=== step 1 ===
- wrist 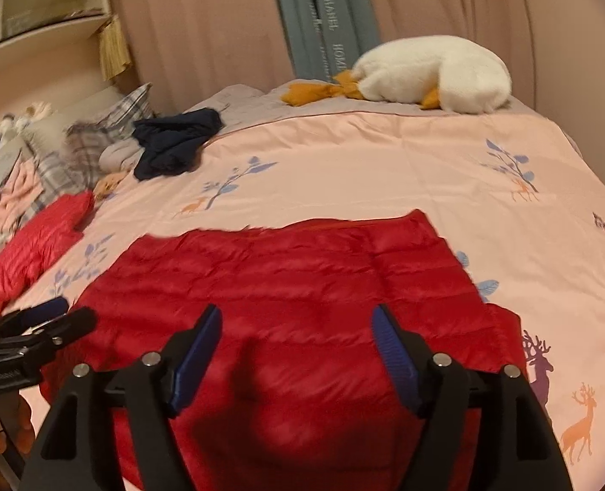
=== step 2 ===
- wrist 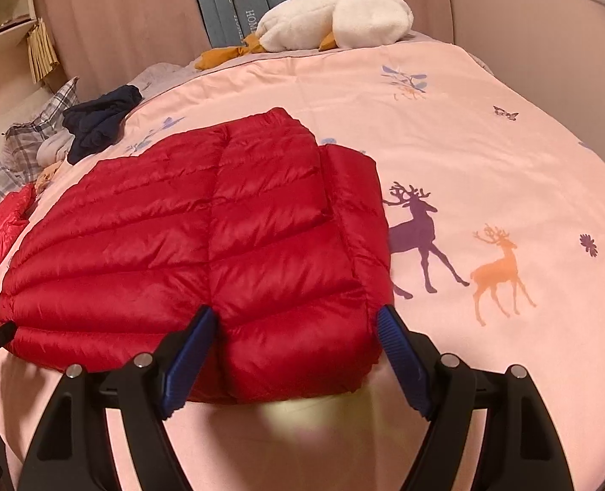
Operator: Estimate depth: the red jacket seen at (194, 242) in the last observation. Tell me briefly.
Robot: About 5.2 inches.
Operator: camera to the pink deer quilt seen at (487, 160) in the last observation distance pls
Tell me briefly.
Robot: Maybe 8.7 inches.
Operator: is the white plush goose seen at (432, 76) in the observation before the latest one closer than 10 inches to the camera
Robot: nope
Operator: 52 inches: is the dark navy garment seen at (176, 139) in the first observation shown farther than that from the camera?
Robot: nope
